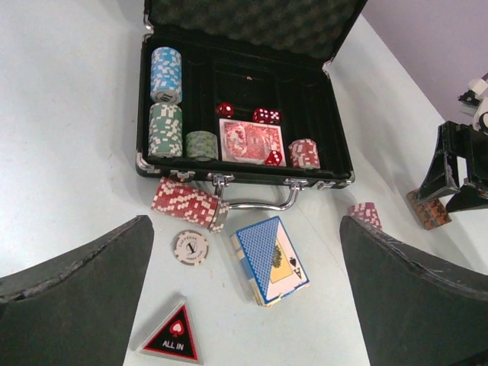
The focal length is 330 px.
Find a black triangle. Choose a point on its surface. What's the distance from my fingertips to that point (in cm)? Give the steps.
Where the fingertips would meet: pixel (243, 222), depth ≈ 14.9 cm
Black triangle: pixel (171, 343), depth ≈ 32.7 cm
Ahead = object depth − fingertip depth = 32.7 − 14.9 = 17.8 cm
Right of the fingertips ≈ -7.5 cm
Down from the fingertips ≈ 14.3 cm
Distance = √(ahead² + right² + down²) = √(17.8² + (-7.5)² + 14.3²) = 24.0 cm
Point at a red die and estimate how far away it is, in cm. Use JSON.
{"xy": [225, 108], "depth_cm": 44.5}
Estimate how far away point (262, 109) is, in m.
0.47
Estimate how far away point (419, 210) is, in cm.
52.3
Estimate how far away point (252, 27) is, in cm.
47.8
